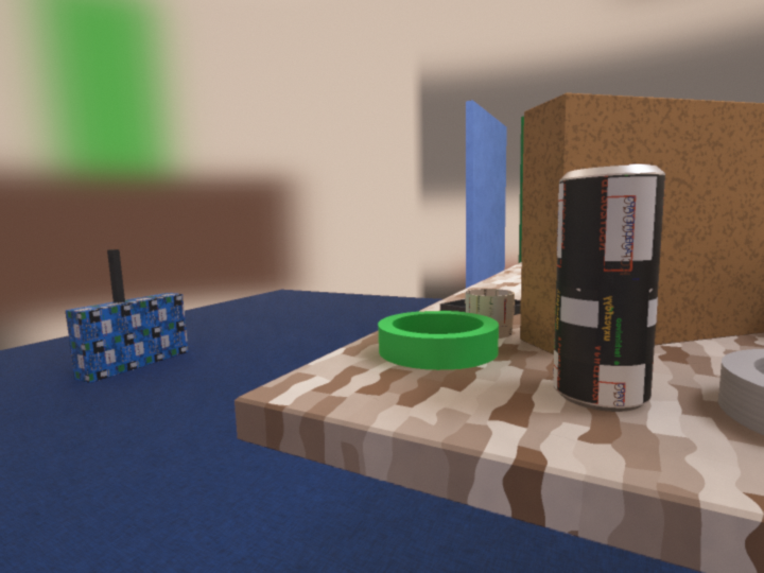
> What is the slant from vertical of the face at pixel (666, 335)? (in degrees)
0
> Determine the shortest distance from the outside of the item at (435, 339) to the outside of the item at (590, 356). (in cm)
6
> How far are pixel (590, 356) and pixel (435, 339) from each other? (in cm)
11
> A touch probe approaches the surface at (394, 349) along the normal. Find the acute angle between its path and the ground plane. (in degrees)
0
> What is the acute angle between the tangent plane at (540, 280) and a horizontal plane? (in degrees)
90
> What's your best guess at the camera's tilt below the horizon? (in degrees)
8
